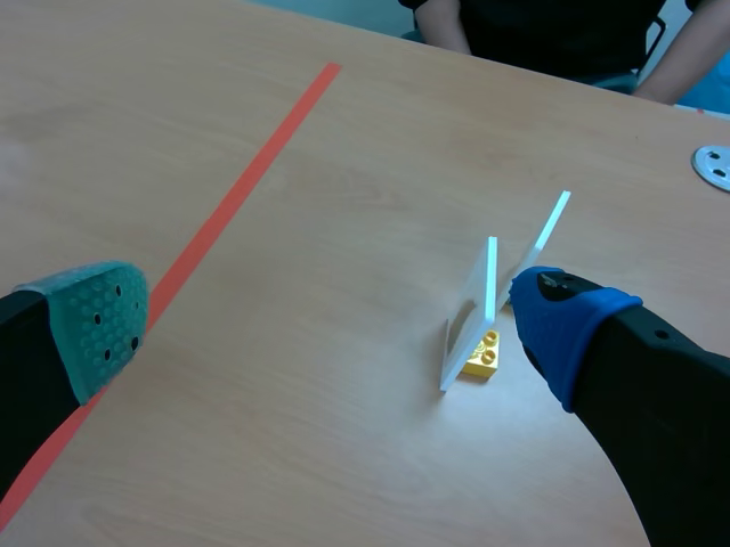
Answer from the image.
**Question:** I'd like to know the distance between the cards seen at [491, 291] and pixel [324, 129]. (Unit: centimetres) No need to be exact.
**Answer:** Estimated: 31 centimetres.

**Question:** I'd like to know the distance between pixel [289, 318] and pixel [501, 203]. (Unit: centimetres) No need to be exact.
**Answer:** Estimated: 25 centimetres.

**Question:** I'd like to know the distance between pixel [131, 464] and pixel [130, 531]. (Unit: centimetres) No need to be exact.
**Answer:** Estimated: 4 centimetres.

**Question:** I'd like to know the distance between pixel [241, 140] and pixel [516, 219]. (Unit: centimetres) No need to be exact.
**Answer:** Estimated: 30 centimetres.

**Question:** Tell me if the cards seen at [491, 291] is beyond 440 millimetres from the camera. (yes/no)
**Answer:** no

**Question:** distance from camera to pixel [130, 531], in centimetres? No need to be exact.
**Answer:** Close to 28 centimetres.

